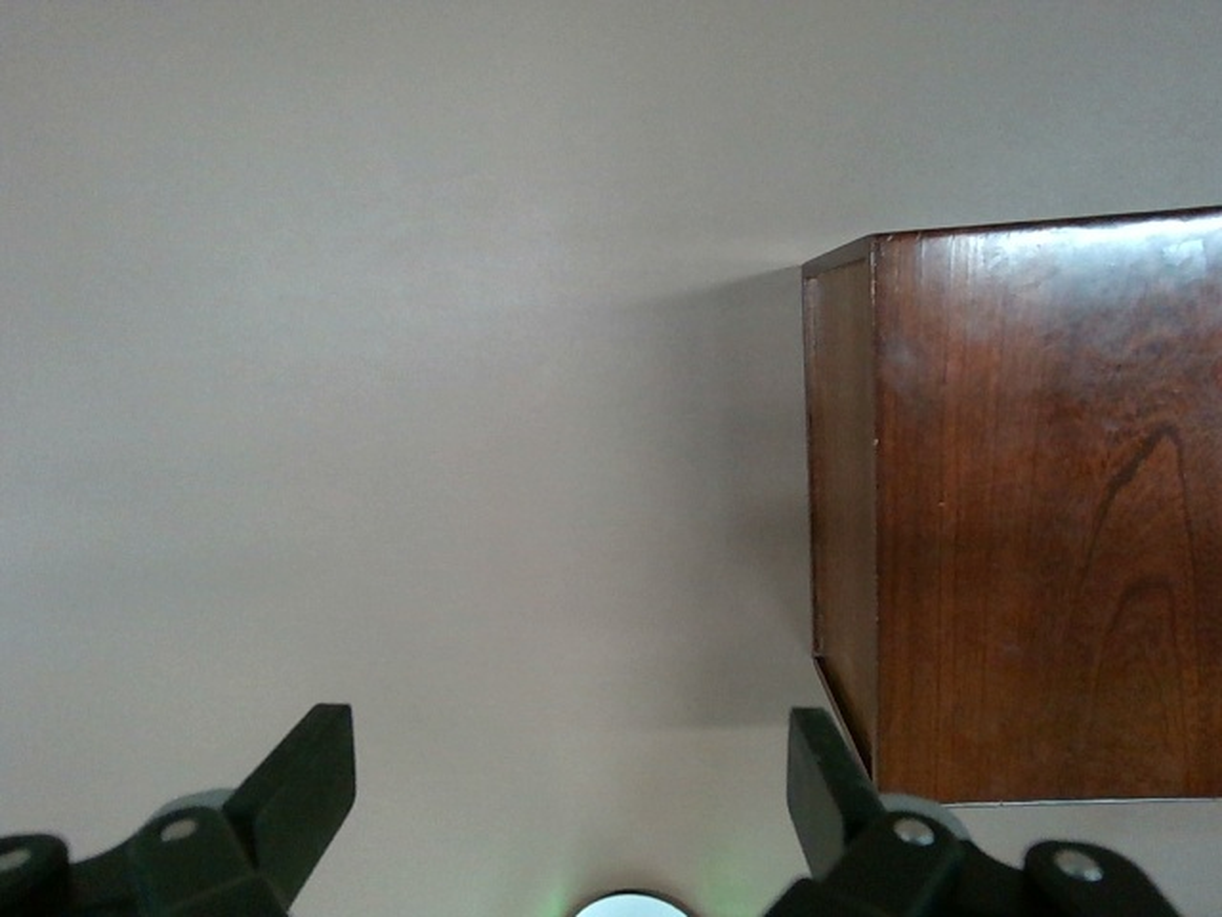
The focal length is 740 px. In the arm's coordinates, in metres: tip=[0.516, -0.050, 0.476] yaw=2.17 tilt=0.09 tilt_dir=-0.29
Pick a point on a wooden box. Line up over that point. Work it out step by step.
Wooden box: at (1016, 381)
Spot straight below the gripper: (646, 456)
Error right in the image: about 0.210 m
Error up in the image: about 0.068 m
Image right, in the arm's axes = (cos(yaw), sin(yaw)) = (cos(2.17), sin(2.17)) = (-0.564, 0.826)
Image up, in the arm's axes = (-sin(yaw), cos(yaw)) = (-0.826, -0.564)
Move = error right * image right + error up * image up = 0.210 * (-0.564, 0.826) + 0.068 * (-0.826, -0.564) = (-0.175, 0.135) m
New position = tip + move = (0.516, -0.050) + (-0.175, 0.135) = (0.341, 0.085) m
Distance to move = sqrt((-0.175)^2 + 0.135^2) = 0.221 m
Lined up before the move (within 0.02 m)? 0.221 >= 0.02, so no
